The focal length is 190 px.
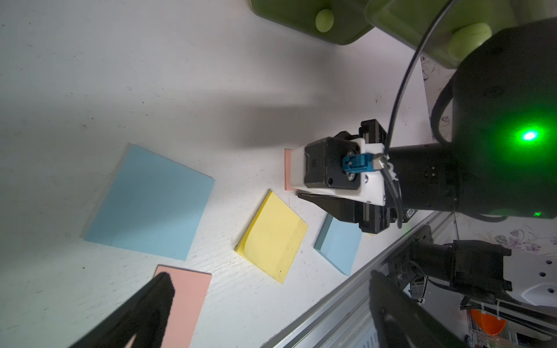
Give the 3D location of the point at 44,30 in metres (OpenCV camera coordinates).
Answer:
(-0.171, -0.098, 0.143)

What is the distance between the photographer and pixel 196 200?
19.2 centimetres

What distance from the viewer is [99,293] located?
0.150 m

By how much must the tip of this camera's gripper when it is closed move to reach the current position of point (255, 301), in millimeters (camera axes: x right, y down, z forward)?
(-23, 87, 127)

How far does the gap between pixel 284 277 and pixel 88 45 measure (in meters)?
0.285

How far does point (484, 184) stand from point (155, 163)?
24.9cm

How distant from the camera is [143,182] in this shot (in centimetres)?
17.0

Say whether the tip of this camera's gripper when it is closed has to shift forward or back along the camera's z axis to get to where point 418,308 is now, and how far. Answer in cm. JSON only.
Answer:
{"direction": "back", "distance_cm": 2.6}

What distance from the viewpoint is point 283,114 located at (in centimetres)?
26.3

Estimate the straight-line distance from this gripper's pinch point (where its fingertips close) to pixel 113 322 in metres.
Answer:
0.062

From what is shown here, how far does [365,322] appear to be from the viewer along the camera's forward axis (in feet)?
1.078

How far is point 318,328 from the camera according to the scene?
27.2 centimetres

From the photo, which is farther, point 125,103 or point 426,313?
point 125,103

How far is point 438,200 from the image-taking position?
162 mm

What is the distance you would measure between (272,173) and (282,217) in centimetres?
5.3

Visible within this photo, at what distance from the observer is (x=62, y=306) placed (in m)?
0.139

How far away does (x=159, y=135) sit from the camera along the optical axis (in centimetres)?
18.0

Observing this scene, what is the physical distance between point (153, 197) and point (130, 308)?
0.385 feet

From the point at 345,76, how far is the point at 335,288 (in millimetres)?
330

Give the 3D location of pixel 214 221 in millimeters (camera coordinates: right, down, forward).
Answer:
(-63, 48, 202)

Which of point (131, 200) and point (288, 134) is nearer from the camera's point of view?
point (131, 200)

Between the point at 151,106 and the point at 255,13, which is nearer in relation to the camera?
the point at 151,106

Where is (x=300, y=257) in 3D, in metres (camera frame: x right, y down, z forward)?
(0.034, 0.109, 0.263)

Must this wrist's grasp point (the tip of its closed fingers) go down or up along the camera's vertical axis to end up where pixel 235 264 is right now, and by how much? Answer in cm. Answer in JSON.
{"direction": "down", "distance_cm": 4.4}

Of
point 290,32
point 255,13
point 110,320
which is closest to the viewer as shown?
point 110,320

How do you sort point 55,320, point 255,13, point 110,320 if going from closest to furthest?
point 110,320, point 55,320, point 255,13

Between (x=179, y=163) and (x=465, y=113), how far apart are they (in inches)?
8.89
